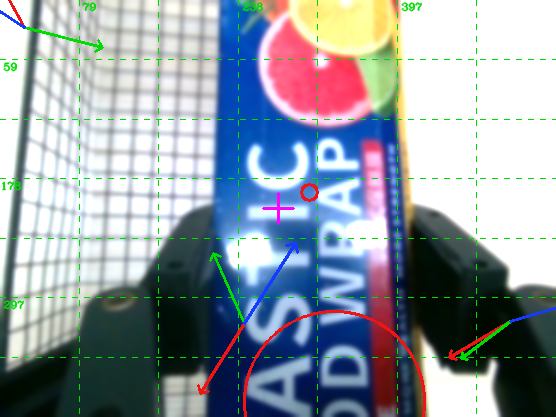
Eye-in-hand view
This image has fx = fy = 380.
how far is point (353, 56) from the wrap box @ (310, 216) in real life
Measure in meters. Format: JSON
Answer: {"value_m": 0.040}
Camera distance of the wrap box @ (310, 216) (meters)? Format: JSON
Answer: {"value_m": 0.076}
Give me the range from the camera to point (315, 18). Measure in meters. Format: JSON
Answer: {"value_m": 0.088}
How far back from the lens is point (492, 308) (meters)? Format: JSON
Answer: {"value_m": 0.070}
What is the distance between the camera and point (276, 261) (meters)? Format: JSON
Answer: {"value_m": 0.074}
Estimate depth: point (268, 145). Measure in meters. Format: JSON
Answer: {"value_m": 0.079}
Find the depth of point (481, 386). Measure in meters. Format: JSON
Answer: {"value_m": 0.252}
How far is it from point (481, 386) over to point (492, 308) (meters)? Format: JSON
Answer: {"value_m": 0.230}
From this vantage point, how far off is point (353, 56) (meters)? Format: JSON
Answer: {"value_m": 0.087}
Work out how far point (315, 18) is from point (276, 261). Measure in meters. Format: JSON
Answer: {"value_m": 0.057}
